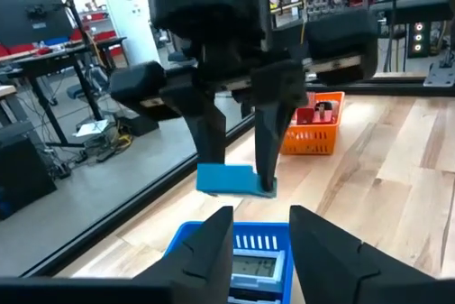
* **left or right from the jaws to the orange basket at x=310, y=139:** right
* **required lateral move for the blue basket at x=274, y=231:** right
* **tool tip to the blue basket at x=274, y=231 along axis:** 13 cm
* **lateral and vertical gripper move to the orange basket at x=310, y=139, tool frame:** right by 10 cm, down by 6 cm
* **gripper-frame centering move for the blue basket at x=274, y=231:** right by 2 cm, down by 9 cm
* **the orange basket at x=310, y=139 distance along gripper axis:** 35 cm
